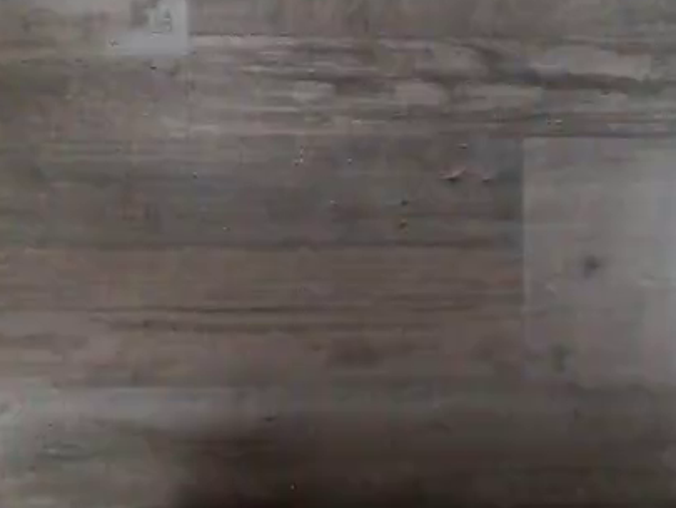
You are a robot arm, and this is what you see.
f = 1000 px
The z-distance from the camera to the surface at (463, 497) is 75.2 cm.
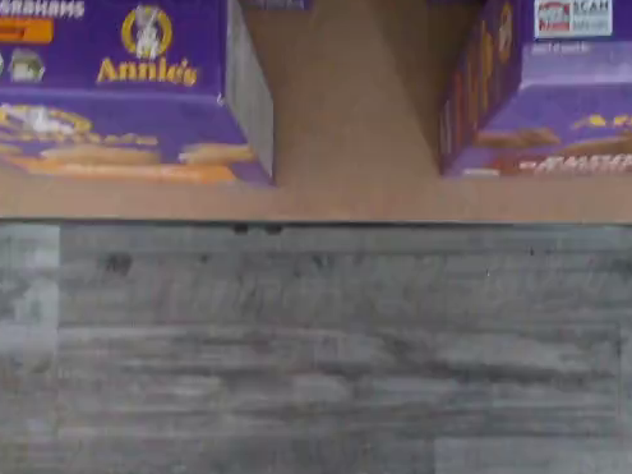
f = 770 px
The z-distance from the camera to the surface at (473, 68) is 33.3 cm.
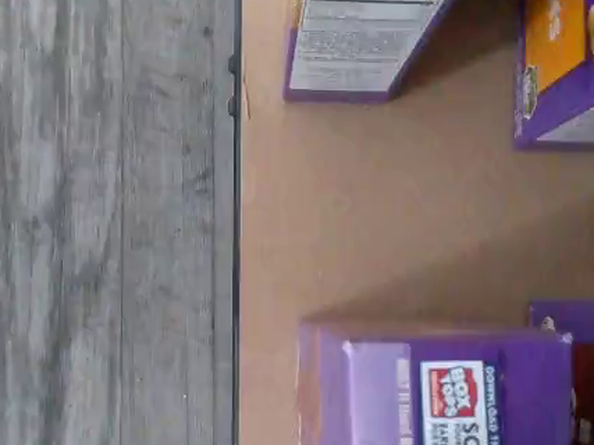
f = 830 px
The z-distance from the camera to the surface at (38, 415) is 42.5 cm.
